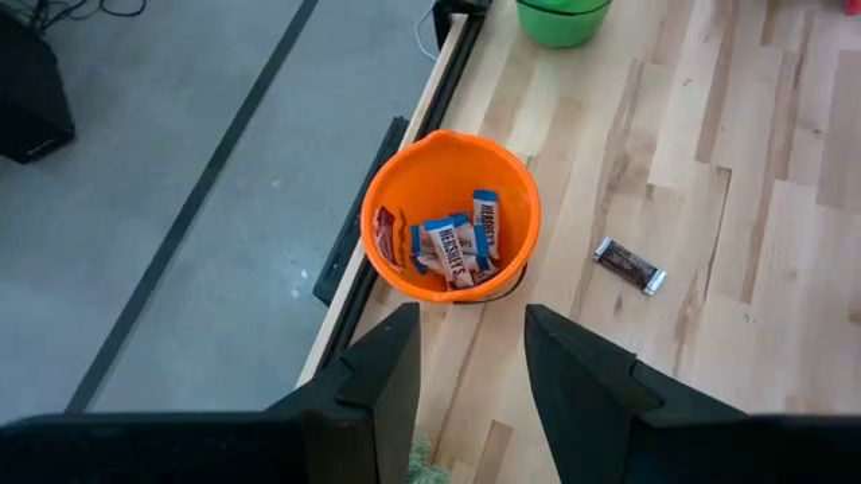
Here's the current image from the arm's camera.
[request] Tell me whether the jaws would still fall short of the round orange plastic bucket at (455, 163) once pushed 80 cm along their axis. Reply YES or NO.
[reply] NO
[request] Please check if the fingers are aligned to the round orange plastic bucket within 3.4 cm. Reply YES or NO.
[reply] YES
